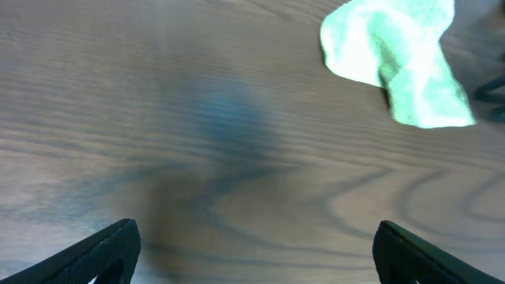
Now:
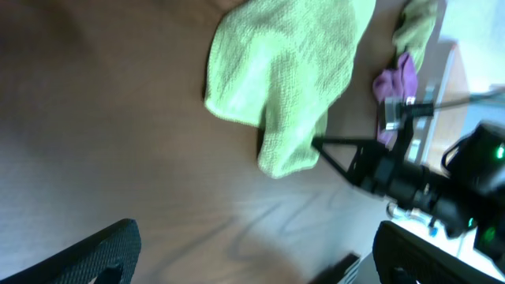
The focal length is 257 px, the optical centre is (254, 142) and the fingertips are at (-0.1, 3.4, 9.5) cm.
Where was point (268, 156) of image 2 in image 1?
[400, 100]
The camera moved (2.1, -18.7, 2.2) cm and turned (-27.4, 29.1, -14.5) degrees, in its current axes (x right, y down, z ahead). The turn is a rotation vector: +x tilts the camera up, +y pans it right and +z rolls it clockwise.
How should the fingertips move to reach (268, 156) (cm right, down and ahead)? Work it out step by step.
In image 1: (400, 100)
Lens distortion: small
With the camera's turn undone = (400, 100) rotated by (27.4, -29.1, 14.5) degrees = (288, -5)
Shift in y = -5 − 156 = -161 px
Pixels from centre = -5 − 142 = -147 px
Depth = (focal length × move down − pixels from centre × move ahead) ÷ shift = (257 × (-18.7) − (-147) × 2.2) ÷ (-161) = (-4805.9 − (-323.4)) ÷ (-161) = -4482.5 ÷ (-161) = 27.8 cm
Right of the camera = (x − centre x) × depth ÷ focal length = (268 − 254) × 27.8 ÷ 257 = 1.5 cm
Down from the camera = (y − centre y) × depth ÷ focal length = (156 − 142) × 27.8 ÷ 257 = 1.5 cm
Offset = (right, down, depth) − fingertips = (1.5, 1.5, 27.8) − (-0.1, 3.4, 9.5) = (1.6, -1.9, 18.3) cm
Would closing now pinch that exact spot? no
